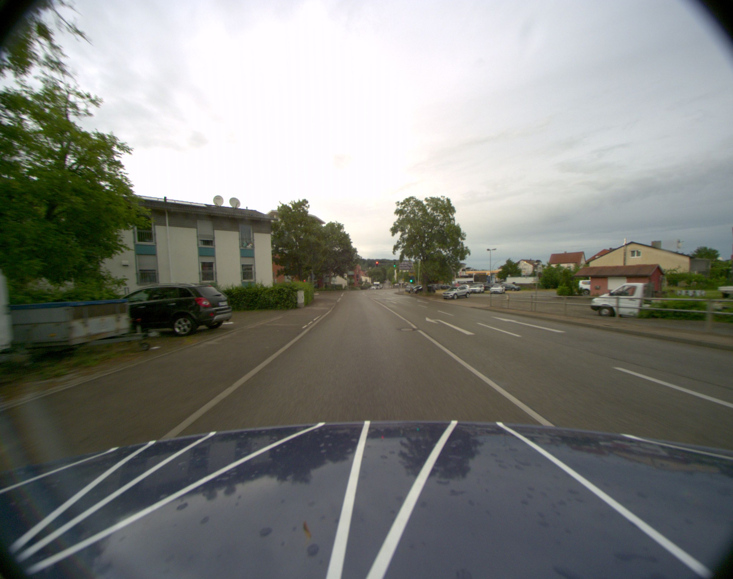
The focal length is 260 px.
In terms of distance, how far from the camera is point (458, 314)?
1540cm

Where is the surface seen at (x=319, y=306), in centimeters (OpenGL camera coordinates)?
(-390, -114, -2066)

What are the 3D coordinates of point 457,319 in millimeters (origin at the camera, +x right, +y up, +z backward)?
(4543, -1358, -13045)

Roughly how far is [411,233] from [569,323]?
28.9m

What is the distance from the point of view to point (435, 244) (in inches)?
1459

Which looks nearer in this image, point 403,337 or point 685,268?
point 403,337

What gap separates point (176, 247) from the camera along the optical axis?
19.3m

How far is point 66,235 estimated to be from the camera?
32.5 ft

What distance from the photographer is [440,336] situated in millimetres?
8541

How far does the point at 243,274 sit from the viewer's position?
887 inches

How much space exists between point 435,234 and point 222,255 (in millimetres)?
29201

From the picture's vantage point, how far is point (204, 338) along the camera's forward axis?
27.8 ft

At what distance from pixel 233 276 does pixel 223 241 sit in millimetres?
3190

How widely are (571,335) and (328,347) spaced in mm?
7786

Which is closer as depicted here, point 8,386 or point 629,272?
point 8,386

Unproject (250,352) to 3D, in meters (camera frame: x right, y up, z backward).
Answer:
(-3.02, -1.56, -6.64)

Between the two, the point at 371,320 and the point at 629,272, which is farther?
the point at 629,272

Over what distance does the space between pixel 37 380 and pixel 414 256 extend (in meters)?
40.0

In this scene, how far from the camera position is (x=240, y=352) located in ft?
21.7

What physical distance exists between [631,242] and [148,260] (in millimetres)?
66931

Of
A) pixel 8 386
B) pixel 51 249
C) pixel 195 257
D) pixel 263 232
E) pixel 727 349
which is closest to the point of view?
pixel 8 386

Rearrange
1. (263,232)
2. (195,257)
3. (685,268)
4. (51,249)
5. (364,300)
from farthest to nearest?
(685,268) > (364,300) > (263,232) > (195,257) > (51,249)

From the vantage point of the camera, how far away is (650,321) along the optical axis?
41.2 feet
